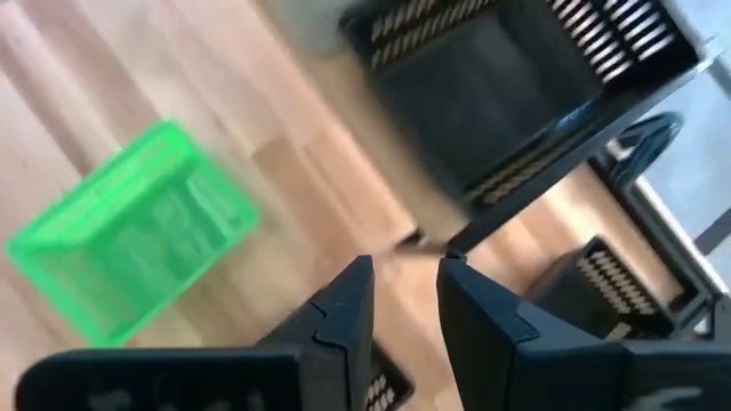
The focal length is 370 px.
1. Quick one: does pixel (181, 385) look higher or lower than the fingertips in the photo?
In the photo, pixel (181, 385) appears lower than the fingertips.
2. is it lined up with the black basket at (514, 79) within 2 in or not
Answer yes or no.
no
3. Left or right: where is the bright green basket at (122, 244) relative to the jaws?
Left.
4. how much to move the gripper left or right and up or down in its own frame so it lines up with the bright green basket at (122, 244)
It's 9.2 in to the left and 3.6 in down in the gripper's frame.
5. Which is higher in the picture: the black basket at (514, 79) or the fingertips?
The black basket at (514, 79) is higher in the picture.
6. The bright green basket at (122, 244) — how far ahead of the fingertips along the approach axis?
The bright green basket at (122, 244): 7.9 in.
